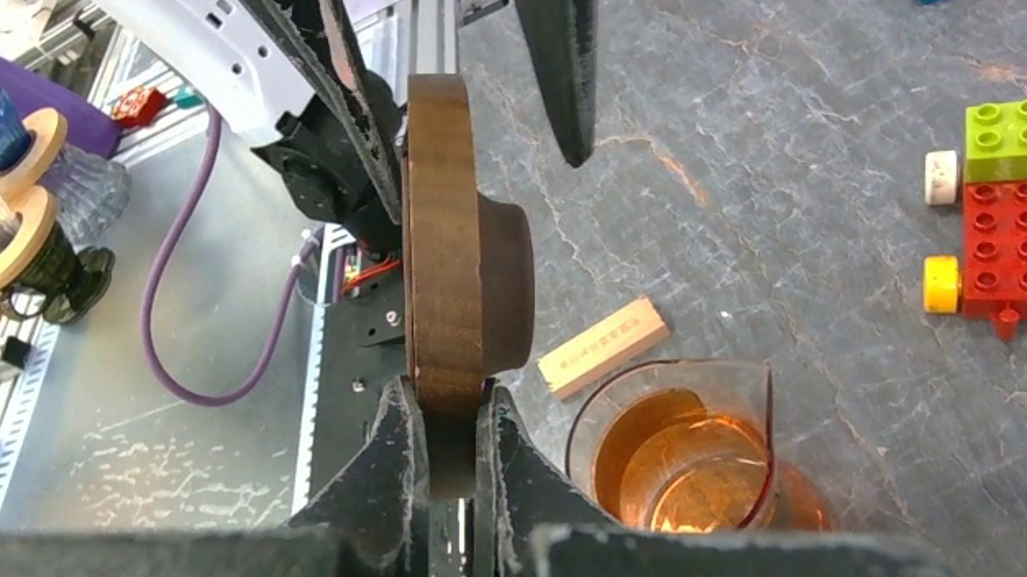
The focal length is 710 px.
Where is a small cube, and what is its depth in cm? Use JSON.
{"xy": [1008, 127], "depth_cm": 32.4}
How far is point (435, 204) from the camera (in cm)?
12.7
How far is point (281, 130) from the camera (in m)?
0.42
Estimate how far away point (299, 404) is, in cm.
51.8
